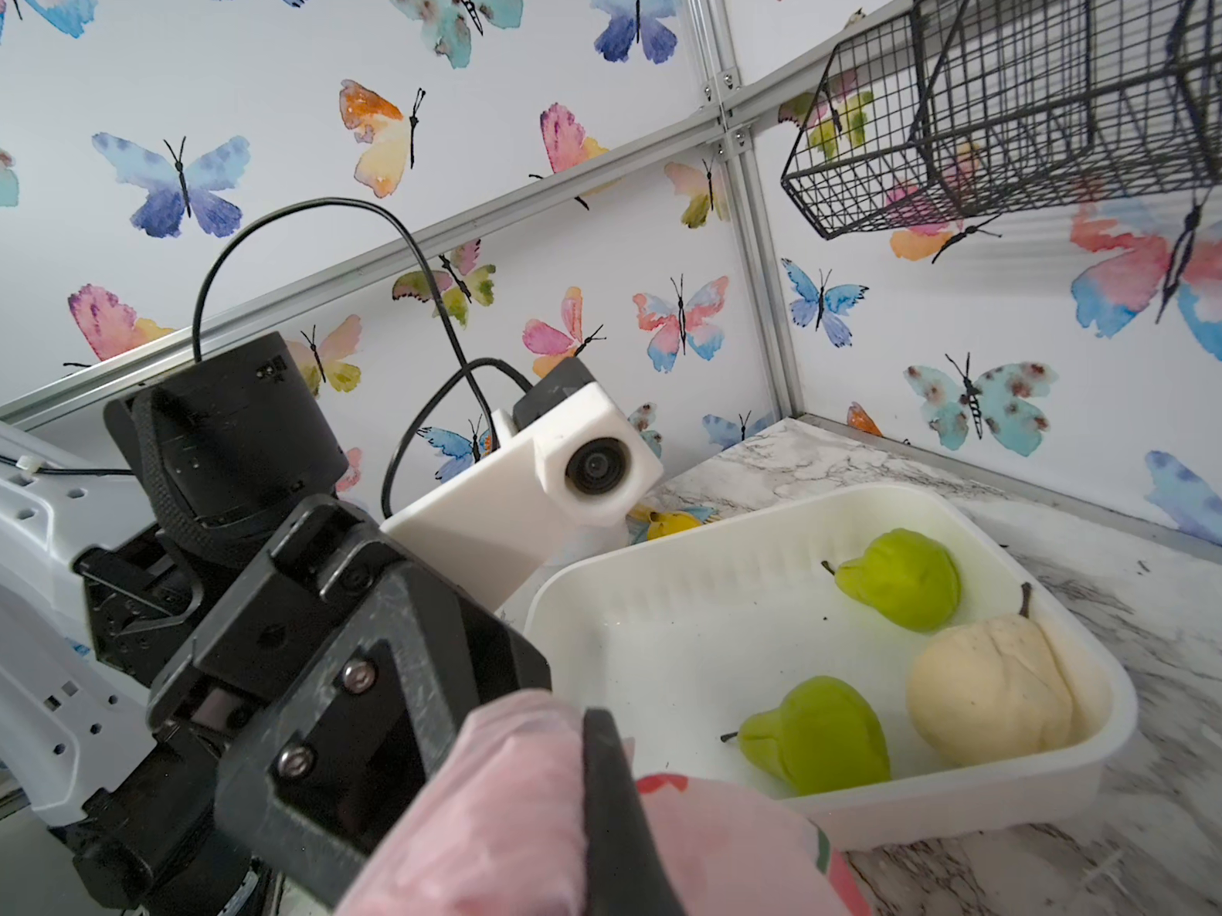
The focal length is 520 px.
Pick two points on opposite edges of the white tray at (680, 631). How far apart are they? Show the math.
True size ≈ 24.7 cm
Edges: (804, 500), (858, 848)
Apparent size = √((858 - 804)² + (848 - 500)²) = 352 px
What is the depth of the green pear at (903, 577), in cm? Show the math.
True size ≈ 6.2 cm
Edges: (882, 613), (927, 537)
Apparent size = √((927 - 882)² + (613 - 537)²) = 88 px
Distance from the camera = focal length · true size / apparent size = 520 · 6.2 / 88 = 36.6 cm
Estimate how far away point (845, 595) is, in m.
0.445
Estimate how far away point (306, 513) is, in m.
0.126
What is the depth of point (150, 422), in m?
0.158
